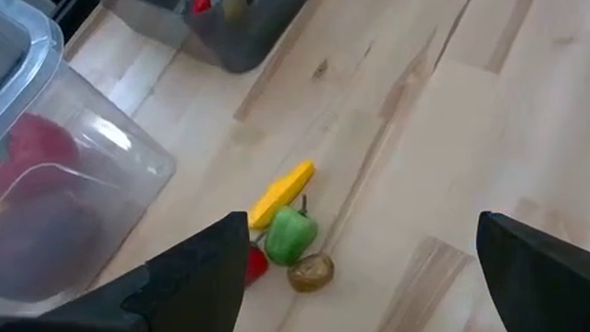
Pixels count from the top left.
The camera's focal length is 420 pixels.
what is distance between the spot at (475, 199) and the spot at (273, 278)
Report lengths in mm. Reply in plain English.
Roughly 144mm.
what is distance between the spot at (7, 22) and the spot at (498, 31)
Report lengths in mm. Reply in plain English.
Roughly 321mm.
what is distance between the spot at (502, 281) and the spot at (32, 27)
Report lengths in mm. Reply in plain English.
Roughly 240mm.
